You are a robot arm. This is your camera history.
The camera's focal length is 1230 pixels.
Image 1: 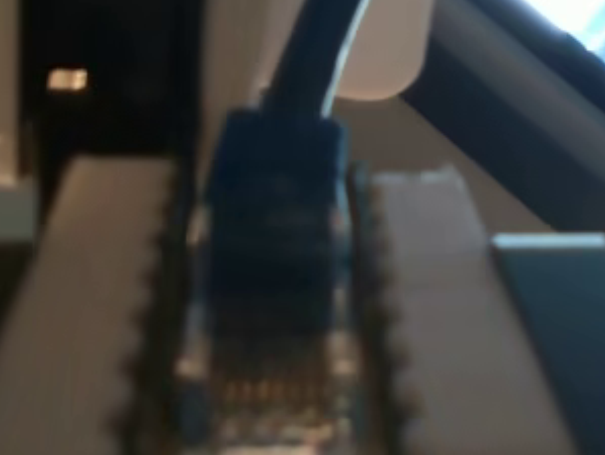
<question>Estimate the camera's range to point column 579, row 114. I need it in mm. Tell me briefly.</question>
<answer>It's roughly 2265 mm from the lens.</answer>
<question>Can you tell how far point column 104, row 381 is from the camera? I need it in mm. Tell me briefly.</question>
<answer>Looks like 85 mm.</answer>
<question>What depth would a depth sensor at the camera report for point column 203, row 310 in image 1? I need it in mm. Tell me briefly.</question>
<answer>That's 106 mm.</answer>
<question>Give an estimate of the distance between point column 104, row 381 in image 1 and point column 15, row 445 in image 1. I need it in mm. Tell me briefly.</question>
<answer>Roughly 8 mm.</answer>
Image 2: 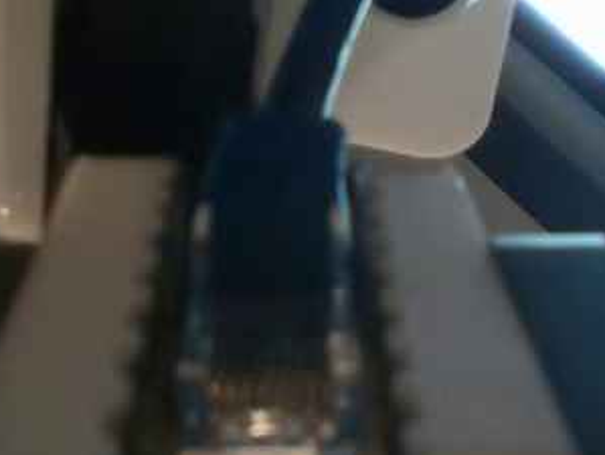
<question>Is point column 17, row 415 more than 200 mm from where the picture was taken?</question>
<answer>Nope</answer>
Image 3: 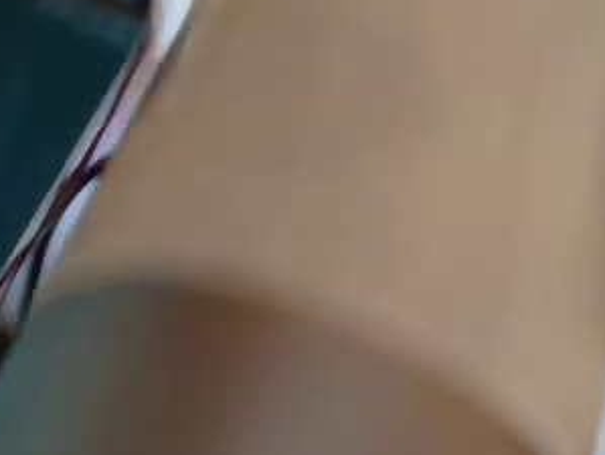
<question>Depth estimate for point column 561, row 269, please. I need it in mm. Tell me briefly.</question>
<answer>I'd estimate 176 mm.</answer>
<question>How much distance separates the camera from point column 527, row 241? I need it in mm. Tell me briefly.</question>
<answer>Somewhere near 173 mm.</answer>
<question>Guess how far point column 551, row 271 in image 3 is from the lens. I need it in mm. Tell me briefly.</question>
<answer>Its depth is about 174 mm.</answer>
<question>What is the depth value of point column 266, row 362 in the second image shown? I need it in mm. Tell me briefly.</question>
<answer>I'd say 101 mm.</answer>
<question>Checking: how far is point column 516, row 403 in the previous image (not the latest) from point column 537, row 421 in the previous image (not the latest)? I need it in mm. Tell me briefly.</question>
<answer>2 mm</answer>
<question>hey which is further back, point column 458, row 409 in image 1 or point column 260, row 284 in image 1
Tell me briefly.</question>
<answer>It would be point column 260, row 284 in image 1.</answer>
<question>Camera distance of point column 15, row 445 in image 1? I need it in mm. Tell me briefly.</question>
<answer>That's 79 mm.</answer>
